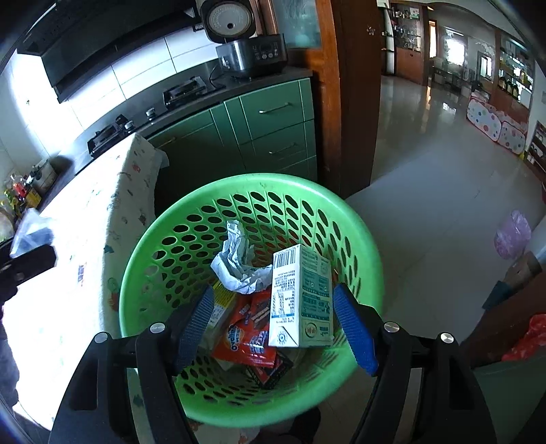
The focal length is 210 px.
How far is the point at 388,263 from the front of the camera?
36.65 inches

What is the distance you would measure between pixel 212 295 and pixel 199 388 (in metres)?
0.133

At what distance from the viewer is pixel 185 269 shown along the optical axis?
293 mm

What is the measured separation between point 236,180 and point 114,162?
412 mm

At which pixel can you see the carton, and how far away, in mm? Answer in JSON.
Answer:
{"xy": [302, 297], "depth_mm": 210}

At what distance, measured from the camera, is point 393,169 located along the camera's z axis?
4.366 ft

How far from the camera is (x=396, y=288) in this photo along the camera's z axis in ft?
2.782

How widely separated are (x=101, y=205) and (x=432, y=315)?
123.0 centimetres

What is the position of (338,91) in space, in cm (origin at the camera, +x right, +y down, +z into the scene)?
(27.4, -58.6, 70.1)

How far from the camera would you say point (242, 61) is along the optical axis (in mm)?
625

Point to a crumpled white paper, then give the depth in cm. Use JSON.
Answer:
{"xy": [238, 265], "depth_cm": 25.5}

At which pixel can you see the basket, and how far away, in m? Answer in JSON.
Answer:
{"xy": [361, 232], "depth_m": 0.185}

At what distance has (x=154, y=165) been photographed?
1.817 ft

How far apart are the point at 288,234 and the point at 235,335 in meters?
0.160

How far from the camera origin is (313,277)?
9.07 inches

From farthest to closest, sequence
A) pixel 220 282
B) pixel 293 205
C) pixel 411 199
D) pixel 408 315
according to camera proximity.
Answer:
1. pixel 411 199
2. pixel 408 315
3. pixel 220 282
4. pixel 293 205

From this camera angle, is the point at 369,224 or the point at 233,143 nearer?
the point at 233,143

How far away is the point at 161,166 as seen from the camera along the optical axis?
25.11 inches

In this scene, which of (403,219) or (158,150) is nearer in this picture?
(158,150)

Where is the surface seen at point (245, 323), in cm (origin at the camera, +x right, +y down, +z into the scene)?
(-3.3, 11.3, 24.4)
